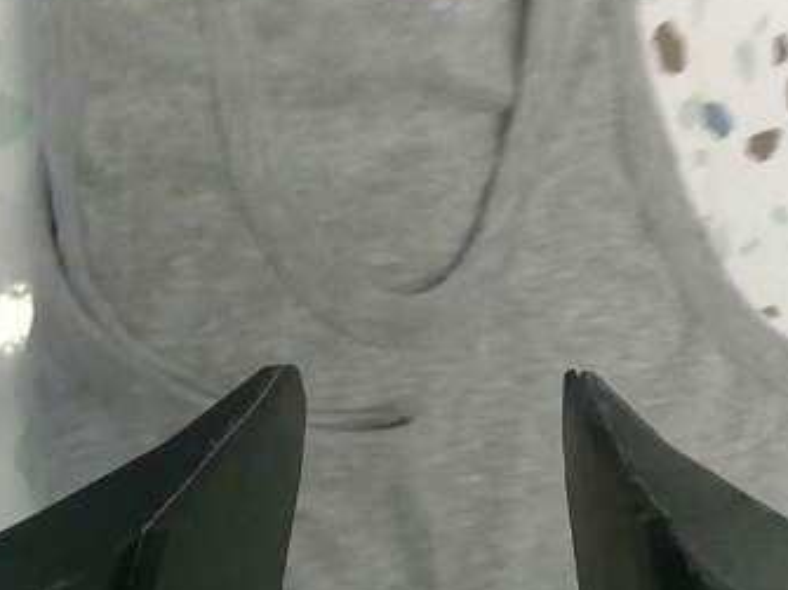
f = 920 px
- Relative to my gripper, is the grey cloth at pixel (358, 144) on the left or the right?
- Left
- how far forward must the claw go to be level with the grey cloth
Give it in inches.
- Approximately 4.5 in
